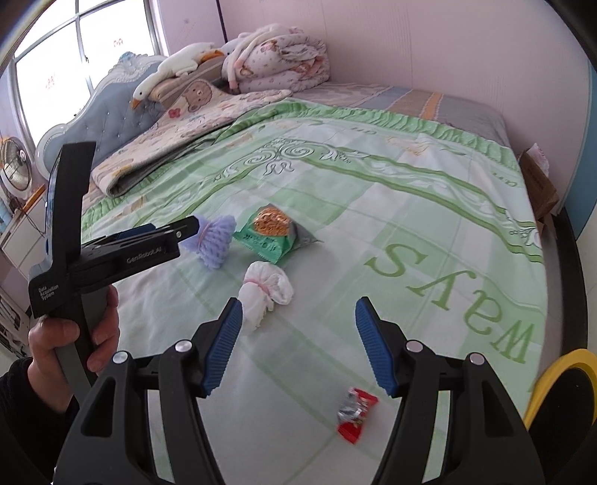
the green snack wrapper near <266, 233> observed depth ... 9 in
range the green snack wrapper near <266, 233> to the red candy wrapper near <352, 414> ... 7 in
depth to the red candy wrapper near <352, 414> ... 5 in
